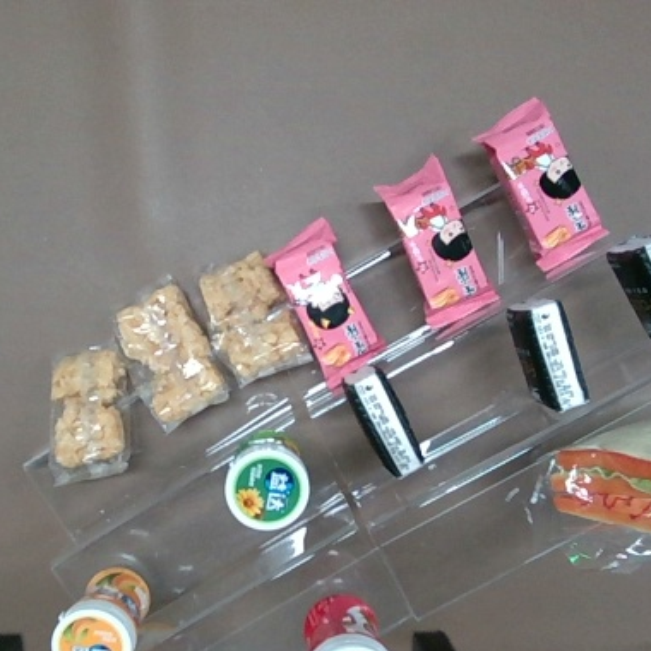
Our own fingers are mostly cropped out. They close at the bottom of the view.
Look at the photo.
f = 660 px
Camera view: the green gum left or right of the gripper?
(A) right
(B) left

A

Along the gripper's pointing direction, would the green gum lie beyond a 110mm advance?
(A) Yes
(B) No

A

